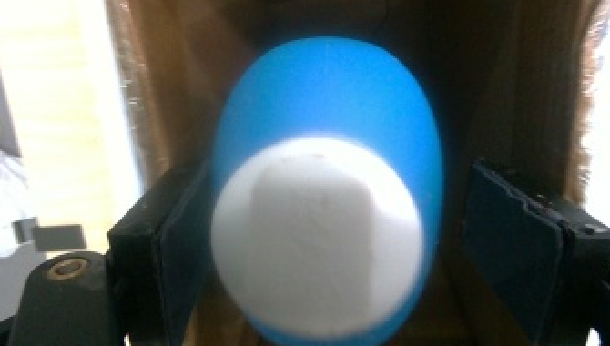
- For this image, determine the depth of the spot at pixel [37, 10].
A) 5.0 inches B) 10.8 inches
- B
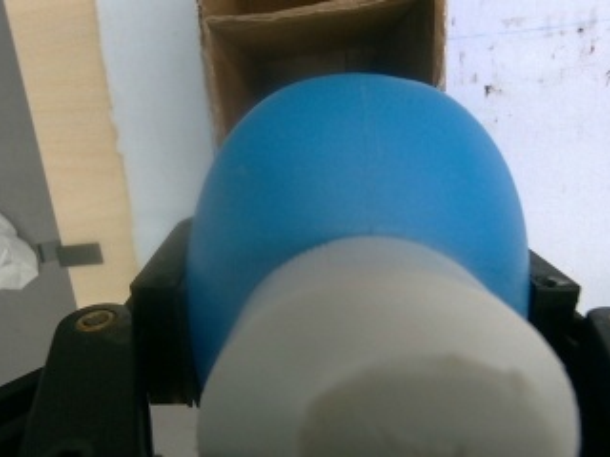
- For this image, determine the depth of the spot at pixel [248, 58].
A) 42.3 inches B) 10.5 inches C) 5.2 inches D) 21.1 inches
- B
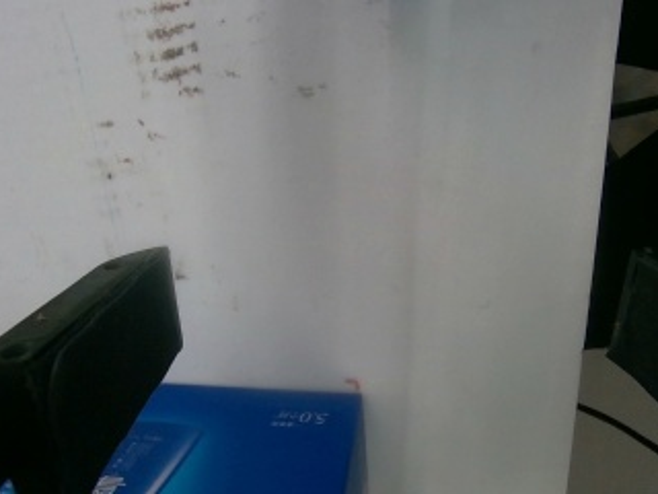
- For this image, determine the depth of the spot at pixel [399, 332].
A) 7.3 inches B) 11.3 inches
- B
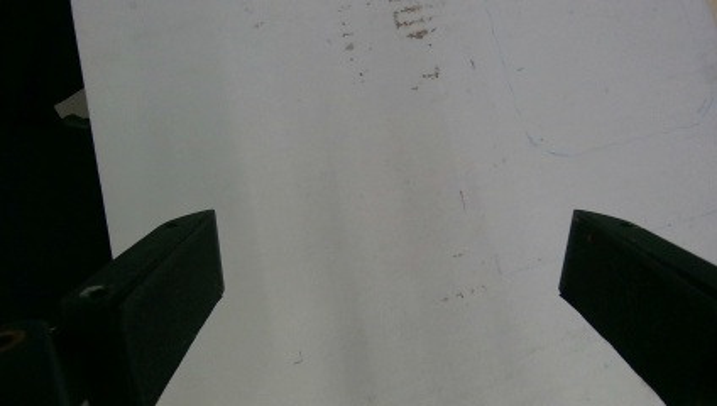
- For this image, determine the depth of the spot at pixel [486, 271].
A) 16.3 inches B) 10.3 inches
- B
